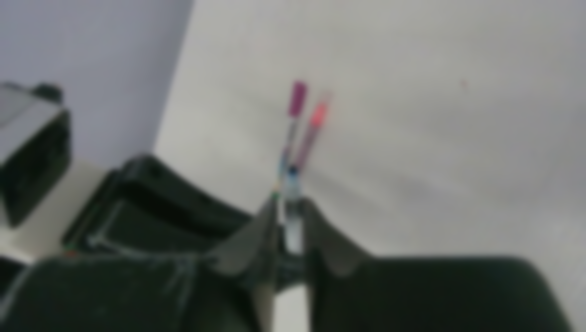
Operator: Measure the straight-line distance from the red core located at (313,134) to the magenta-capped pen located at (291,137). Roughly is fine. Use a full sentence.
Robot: The distance from the red core located at (313,134) to the magenta-capped pen located at (291,137) is 3 cm.
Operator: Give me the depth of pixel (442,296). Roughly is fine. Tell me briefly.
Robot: Pixel (442,296) appears at a camera distance of 3 cm.
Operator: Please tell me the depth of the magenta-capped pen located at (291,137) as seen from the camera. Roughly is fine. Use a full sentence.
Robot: From where the picture was taken, the magenta-capped pen located at (291,137) is about 35 cm away.
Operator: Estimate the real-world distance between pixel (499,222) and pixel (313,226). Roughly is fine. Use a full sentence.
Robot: The vector from pixel (499,222) to pixel (313,226) has a length of 19 cm.
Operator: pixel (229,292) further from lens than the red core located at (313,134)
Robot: no
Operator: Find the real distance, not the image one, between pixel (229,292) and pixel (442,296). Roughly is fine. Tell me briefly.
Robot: The straight-line distance between pixel (229,292) and pixel (442,296) is 3 cm.
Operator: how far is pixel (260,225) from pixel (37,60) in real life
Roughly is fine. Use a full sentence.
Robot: In the real scene, pixel (37,60) and pixel (260,225) are separated by 58 cm, point to point.
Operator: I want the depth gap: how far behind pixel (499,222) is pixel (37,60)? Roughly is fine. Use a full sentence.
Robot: The depth offset of pixel (37,60) relative to pixel (499,222) is 25 cm.
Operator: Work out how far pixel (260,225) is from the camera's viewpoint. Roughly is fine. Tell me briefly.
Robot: Pixel (260,225) lies at roughly 10 cm from the camera.
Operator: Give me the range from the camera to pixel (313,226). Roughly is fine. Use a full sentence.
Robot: From the viewpoint of this photo, pixel (313,226) is 10 cm away.
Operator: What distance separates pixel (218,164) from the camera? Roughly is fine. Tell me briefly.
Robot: The range from the camera to pixel (218,164) is 44 cm.
